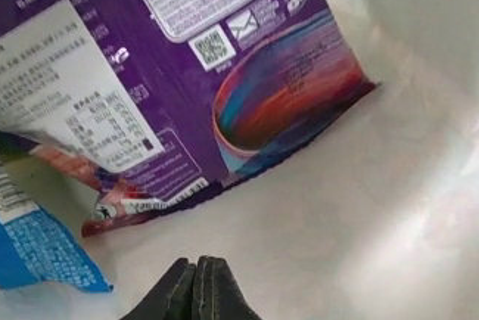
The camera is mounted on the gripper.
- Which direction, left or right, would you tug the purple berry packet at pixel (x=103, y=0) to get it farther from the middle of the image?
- Left
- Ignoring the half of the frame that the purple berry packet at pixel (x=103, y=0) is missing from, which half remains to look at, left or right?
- Left
